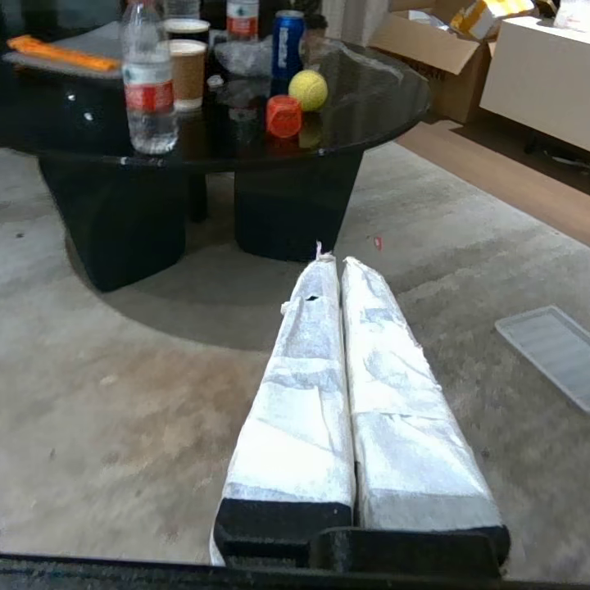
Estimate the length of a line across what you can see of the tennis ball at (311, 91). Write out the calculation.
Real size ≈ 6.7 cm
Opposite edges: (296, 74), (322, 104)
Size in pixels = √((322 - 296)² + (104 - 74)²) = 40 px
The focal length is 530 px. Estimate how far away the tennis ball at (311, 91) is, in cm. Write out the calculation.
Distance = focal length · real size / size in pixels = 530 · 6.7 / 40 = 88.8 cm
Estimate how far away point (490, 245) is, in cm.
143.7
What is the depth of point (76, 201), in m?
1.010
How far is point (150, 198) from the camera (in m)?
1.107
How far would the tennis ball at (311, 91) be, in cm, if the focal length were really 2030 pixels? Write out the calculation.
Distance = focal length · real size / size in pixels = 2030 · 6.7 / 40 = 340.0 cm
